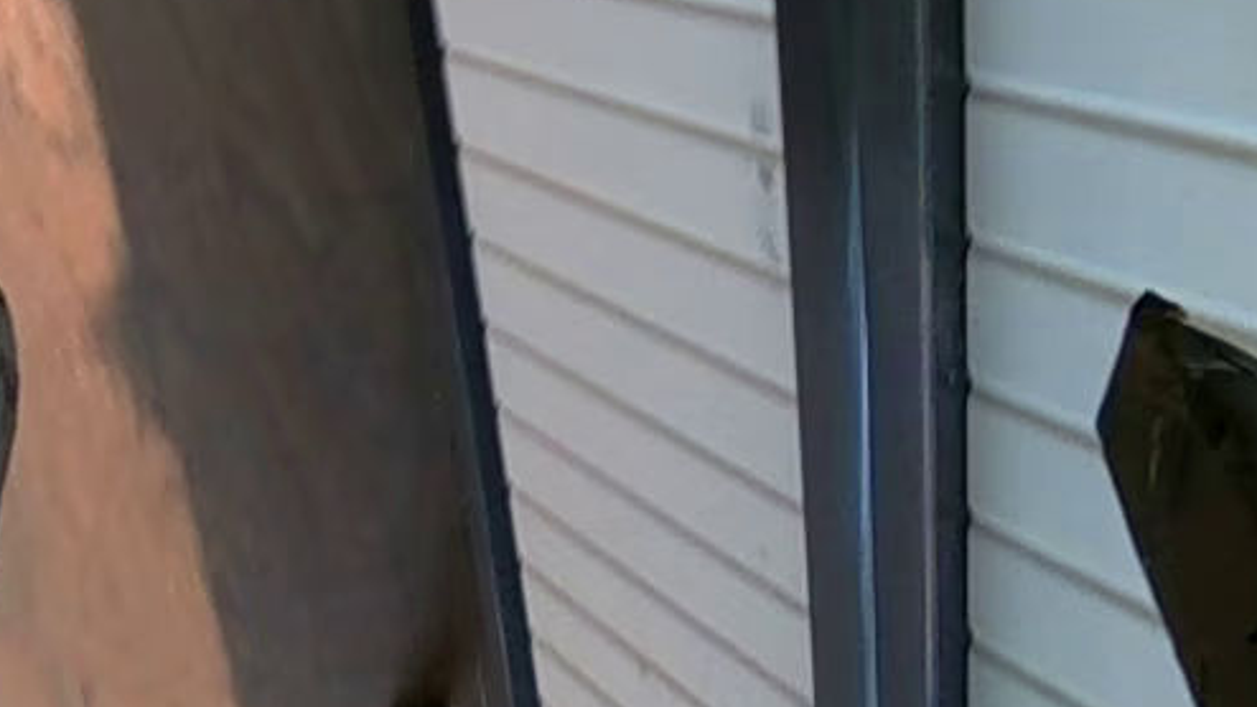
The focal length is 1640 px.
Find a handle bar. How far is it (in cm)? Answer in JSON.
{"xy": [866, 405], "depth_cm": 22.2}
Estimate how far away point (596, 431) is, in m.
0.33
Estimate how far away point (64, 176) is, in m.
0.44
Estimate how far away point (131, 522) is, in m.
0.48
